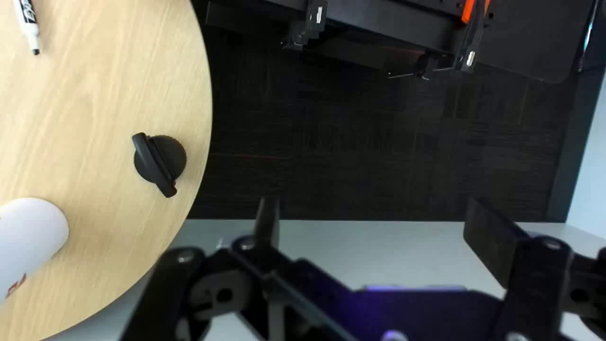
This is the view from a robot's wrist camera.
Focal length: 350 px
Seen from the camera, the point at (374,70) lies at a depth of 133 centimetres.
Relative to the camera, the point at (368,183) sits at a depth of 143 centimetres.
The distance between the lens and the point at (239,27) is 118 centimetres.
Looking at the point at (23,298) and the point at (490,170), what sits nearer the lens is the point at (23,298).
